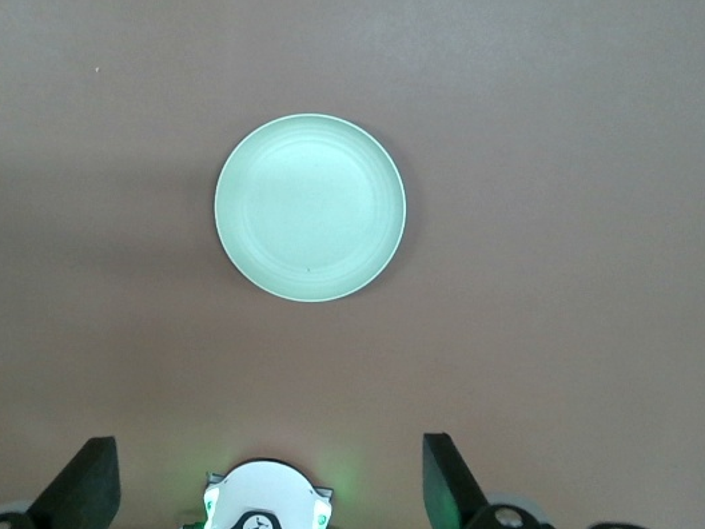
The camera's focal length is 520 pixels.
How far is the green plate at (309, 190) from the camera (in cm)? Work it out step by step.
Real size ~ 22.4 cm
Edge pixels: (215, 207), (405, 207)
Apparent size = 405 - 215 = 190 px
Distance from the camera = focal length * real size / apparent size = 520 * 22.4 / 190 = 61.3 cm
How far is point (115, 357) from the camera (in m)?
0.710
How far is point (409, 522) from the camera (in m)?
0.759
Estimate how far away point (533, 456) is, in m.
0.709
